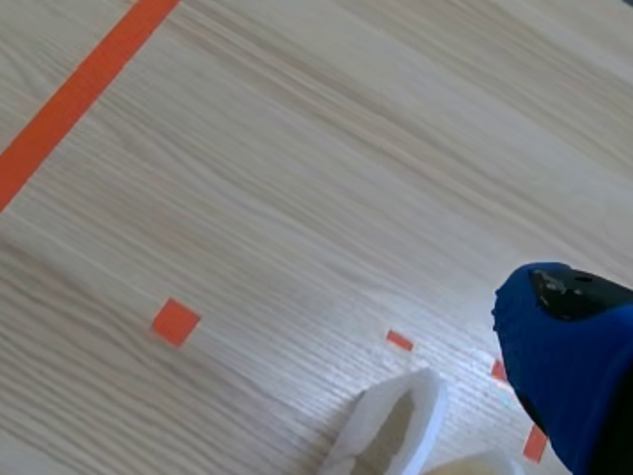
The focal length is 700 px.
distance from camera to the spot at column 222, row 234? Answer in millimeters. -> 375
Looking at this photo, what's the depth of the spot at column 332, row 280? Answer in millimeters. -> 384
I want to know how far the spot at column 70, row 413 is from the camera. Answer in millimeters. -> 318
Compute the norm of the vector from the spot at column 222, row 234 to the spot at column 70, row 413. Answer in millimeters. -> 121
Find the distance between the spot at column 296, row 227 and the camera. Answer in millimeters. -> 389
